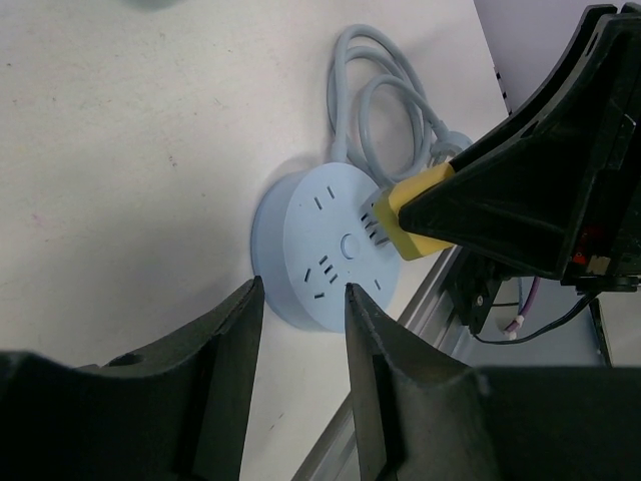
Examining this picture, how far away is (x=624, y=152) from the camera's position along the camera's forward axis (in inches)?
5.36

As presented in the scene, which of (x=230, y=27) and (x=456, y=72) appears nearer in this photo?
(x=230, y=27)

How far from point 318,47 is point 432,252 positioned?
163mm

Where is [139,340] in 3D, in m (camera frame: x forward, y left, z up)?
(0.171, 0.079, -0.043)

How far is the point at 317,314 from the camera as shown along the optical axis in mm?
208

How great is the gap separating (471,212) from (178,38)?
0.560 ft

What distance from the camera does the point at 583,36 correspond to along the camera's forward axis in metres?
0.166

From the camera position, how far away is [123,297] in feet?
0.552

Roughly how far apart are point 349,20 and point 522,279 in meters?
0.374

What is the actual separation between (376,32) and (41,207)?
27.4 centimetres

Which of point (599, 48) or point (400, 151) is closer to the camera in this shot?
point (599, 48)

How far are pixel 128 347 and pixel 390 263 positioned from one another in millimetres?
159

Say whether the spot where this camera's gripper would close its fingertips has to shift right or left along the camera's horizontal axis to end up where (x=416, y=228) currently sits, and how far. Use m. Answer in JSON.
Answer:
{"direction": "right", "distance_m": 0.057}

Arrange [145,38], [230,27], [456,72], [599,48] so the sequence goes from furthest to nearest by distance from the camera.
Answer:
[456,72]
[230,27]
[145,38]
[599,48]

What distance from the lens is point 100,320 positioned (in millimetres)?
161

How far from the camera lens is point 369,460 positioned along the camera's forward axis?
81 millimetres

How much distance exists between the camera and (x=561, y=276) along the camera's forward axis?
16.9 centimetres

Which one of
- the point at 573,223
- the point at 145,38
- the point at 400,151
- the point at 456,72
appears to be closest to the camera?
the point at 573,223

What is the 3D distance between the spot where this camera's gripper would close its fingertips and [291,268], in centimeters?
5.0

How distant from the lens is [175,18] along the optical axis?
0.198 meters

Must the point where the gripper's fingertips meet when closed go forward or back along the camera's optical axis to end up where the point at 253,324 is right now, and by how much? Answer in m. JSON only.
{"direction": "back", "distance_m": 0.019}

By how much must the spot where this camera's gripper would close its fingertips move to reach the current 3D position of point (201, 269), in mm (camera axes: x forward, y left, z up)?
(46, 53, 5)

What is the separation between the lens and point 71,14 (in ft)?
0.541

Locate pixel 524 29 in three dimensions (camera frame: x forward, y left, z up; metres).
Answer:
(0.530, -0.281, 0.292)

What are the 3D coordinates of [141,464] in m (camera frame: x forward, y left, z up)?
(0.058, 0.026, -0.033)

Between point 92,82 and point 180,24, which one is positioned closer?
point 92,82

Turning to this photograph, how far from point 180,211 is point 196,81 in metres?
0.070
